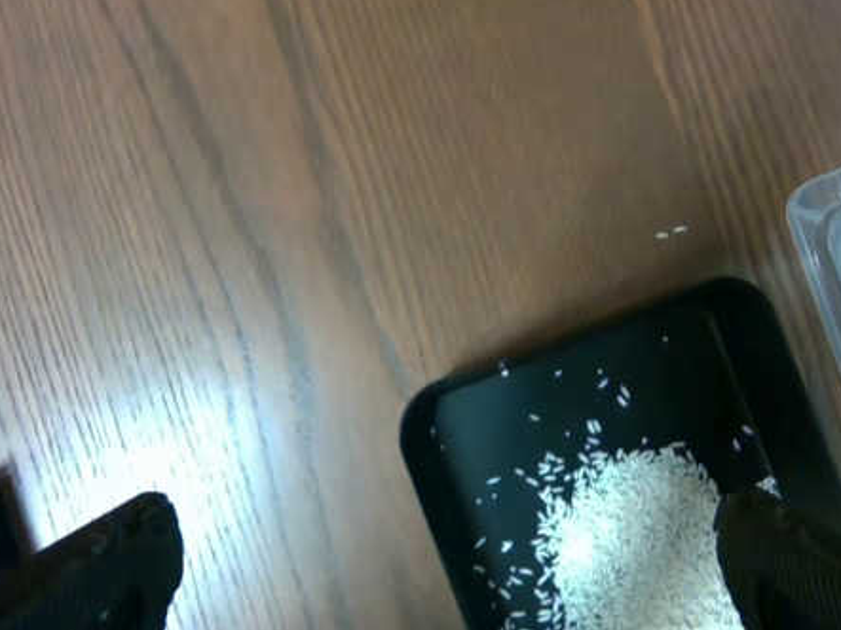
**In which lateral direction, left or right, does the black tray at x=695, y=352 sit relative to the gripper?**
Right, no doubt.

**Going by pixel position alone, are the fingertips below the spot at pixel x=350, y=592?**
No.

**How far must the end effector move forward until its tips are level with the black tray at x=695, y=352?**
It's 0.208 m.

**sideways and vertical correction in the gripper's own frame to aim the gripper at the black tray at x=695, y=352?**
The gripper should go 0.131 m to the right and 0.092 m down.

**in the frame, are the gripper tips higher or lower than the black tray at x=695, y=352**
The gripper tips are lower in the frame.

